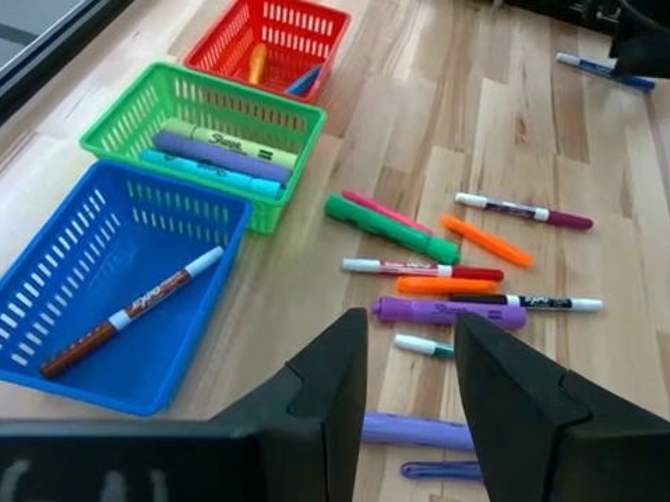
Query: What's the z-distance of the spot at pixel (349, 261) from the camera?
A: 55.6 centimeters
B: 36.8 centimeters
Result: B
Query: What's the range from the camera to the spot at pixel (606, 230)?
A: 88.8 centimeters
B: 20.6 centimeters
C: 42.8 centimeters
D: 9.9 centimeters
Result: C
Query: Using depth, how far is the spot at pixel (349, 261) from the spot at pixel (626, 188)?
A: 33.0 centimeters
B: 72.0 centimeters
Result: A
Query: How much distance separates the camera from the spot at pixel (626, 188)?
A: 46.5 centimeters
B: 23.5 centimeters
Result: A
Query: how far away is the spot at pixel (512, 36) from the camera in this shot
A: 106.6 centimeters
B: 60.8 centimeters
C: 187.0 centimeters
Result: B
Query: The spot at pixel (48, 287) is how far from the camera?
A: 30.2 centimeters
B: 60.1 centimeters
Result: A
